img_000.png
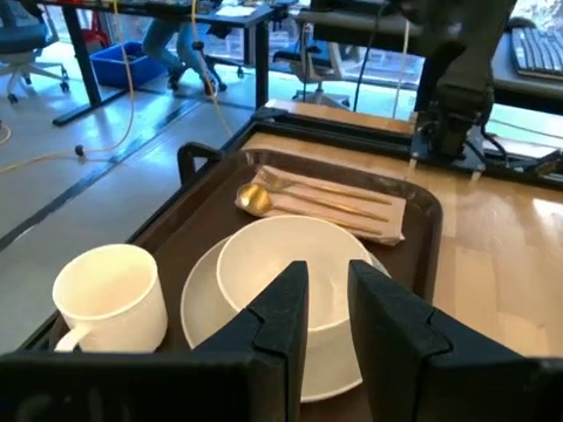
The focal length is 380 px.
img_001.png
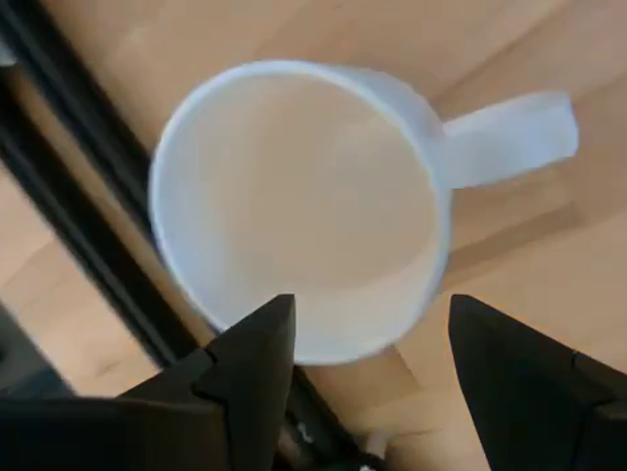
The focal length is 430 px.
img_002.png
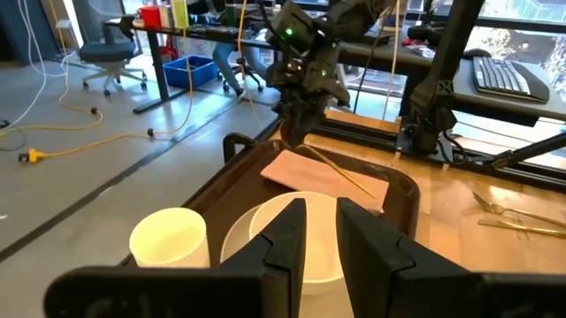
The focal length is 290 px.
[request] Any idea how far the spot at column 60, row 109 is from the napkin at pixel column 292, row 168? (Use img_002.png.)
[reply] about 291.0cm
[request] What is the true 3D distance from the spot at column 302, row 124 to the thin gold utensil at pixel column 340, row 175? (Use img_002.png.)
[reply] about 16.6cm
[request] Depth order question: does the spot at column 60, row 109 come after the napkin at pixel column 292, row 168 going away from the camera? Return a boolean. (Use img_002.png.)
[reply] true
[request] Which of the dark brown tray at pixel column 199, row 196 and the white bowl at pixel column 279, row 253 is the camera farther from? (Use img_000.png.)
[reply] the dark brown tray
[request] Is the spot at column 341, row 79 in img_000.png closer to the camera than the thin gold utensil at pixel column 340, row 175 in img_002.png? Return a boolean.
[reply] false
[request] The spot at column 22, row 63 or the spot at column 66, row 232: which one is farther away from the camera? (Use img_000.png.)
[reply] the spot at column 22, row 63
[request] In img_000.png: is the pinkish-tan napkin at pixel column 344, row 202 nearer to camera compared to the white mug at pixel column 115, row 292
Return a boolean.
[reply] false
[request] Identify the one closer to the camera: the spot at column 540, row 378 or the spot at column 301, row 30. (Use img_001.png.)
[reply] the spot at column 540, row 378
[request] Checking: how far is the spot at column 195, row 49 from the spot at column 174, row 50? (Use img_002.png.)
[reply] about 27.9cm
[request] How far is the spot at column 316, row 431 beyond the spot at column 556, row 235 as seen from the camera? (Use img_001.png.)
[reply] about 5.3cm
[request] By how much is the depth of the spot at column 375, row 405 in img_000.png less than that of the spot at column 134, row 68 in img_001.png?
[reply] 11.4cm
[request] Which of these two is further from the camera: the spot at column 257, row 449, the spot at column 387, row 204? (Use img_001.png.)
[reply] the spot at column 387, row 204
